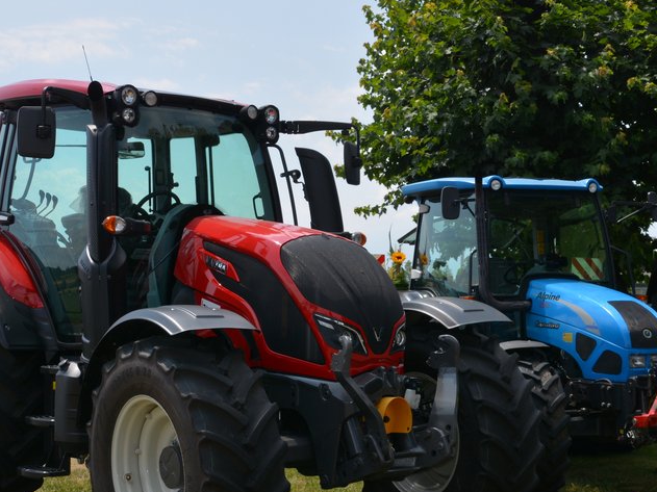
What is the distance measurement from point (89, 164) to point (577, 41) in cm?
840

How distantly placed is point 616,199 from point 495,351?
6.52 meters

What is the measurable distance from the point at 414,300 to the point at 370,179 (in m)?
7.38

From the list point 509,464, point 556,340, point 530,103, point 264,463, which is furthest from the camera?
point 530,103

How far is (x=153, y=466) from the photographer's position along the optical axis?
6818 millimetres

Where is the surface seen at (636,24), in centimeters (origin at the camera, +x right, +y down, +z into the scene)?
(366, -264, 1428)

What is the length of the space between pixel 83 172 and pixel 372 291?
2134 mm

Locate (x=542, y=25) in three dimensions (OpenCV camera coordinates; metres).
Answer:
(2.52, -2.60, 14.20)

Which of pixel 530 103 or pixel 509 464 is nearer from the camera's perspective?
pixel 509 464

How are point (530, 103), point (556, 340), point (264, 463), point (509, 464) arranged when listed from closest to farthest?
point (264, 463) < point (509, 464) < point (556, 340) < point (530, 103)

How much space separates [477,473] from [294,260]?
5.83 ft

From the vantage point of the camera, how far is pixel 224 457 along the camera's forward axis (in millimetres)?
6010

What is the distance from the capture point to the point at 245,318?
22.1 feet

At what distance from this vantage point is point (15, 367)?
7899 millimetres

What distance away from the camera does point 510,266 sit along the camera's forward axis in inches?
406

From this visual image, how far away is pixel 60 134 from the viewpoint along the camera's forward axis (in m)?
8.13

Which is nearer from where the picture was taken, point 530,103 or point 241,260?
point 241,260

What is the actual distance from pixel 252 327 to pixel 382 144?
860cm

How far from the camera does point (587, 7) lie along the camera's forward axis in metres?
14.5

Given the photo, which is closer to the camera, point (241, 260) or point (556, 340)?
point (241, 260)

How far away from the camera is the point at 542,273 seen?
10.4m

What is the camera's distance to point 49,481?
954 cm

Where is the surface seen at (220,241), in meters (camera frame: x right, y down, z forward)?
(-0.63, -0.02, 7.15)
